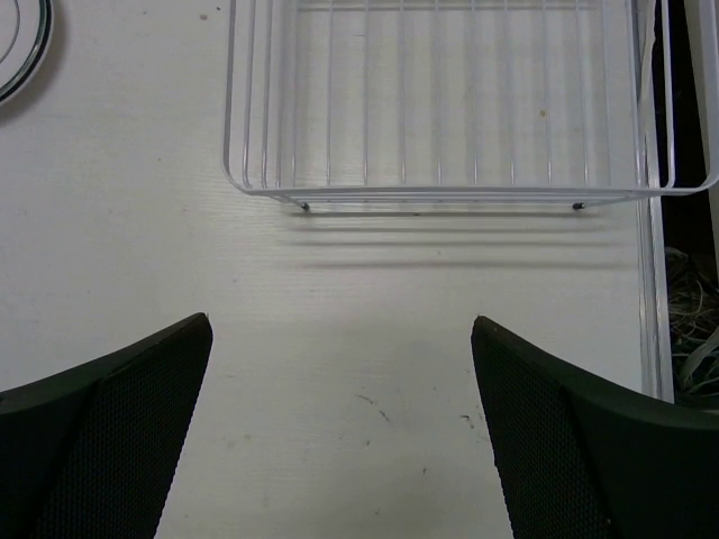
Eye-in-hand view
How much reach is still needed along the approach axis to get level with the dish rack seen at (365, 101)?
Estimated 0.284 meters.
